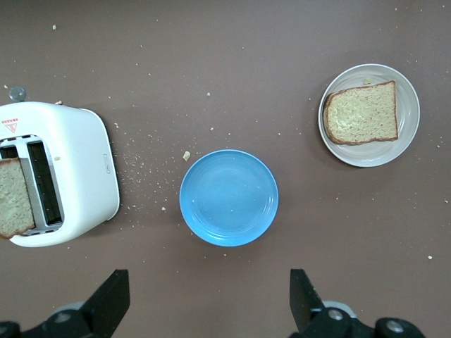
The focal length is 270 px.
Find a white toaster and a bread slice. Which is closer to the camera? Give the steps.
White toaster: pixel (60, 142), depth ≈ 40.1 cm
Bread slice: pixel (359, 114), depth ≈ 52.7 cm
Depths: 40.1 < 52.7
Answer: white toaster
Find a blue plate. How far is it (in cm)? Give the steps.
Position in the image: (229, 193)
Edge pixels: (180, 197), (277, 197)
Size in pixels = 277 - 180 = 97 px
Physical size ≈ 19.7 cm
Distance = focal length · physical size / size in pixels = 270 · 19.7 / 97 = 54.8 cm
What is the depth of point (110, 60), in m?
0.541
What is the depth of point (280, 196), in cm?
56.9
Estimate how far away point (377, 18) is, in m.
0.529
